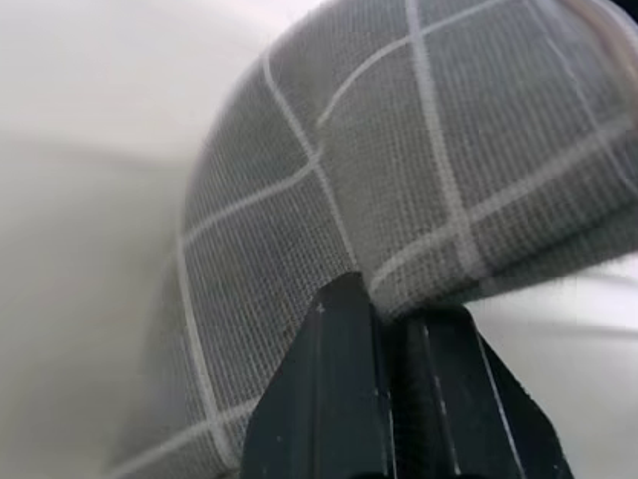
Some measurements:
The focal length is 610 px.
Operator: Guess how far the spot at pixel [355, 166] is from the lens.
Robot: 0.099 m
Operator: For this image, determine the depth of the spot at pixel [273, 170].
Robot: 0.119 m
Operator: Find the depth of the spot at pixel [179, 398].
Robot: 0.107 m
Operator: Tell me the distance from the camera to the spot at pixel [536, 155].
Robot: 0.074 m
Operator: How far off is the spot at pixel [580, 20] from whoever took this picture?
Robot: 0.084 m
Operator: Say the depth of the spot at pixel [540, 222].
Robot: 0.073 m
